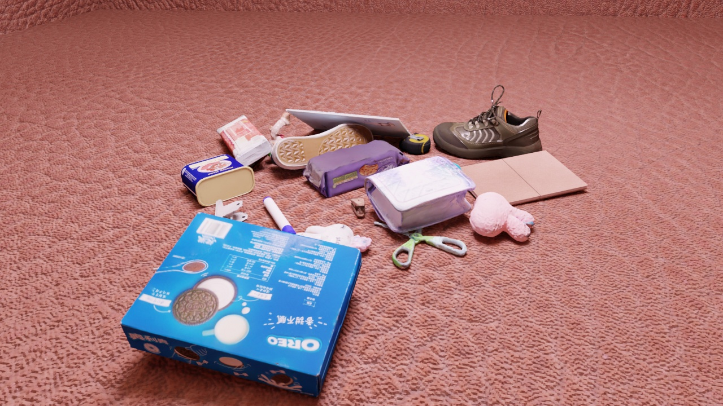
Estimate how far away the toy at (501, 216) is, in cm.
86.1
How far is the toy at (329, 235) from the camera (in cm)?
82.7
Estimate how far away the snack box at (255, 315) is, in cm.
64.7
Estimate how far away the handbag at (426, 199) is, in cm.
89.5
